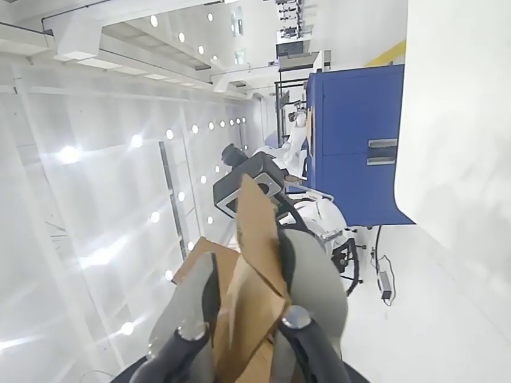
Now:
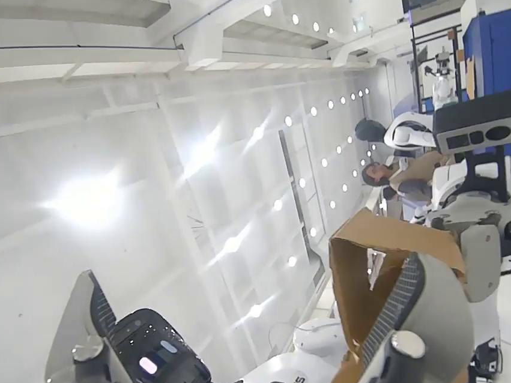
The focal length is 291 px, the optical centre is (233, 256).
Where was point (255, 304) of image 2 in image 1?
[127, 321]
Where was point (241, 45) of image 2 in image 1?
[121, 48]
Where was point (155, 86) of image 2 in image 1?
[14, 68]
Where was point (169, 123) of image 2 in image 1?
[30, 113]
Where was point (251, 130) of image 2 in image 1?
[130, 136]
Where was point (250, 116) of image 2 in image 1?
[129, 122]
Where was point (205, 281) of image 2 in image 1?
[67, 297]
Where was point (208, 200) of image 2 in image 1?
[75, 206]
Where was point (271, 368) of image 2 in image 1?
out of view
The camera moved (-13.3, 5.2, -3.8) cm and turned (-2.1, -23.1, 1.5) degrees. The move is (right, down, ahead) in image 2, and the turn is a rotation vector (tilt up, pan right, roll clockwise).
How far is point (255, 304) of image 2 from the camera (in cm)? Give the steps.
Match in image 1: (127, 321)
Lens distortion: small
Corrected for the turn = (127, 321) rotated by (2.1, 23.1, -1.5) degrees = (250, 307)
Shift in x = 250 − 255 = -5 px, too small to triangulate
Estimated depth ≈ 504.1 cm
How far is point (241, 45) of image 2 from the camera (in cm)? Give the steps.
Match in image 1: (121, 48)
Lens distortion: too large to triangulate
Estimated depth ≈ 473.6 cm
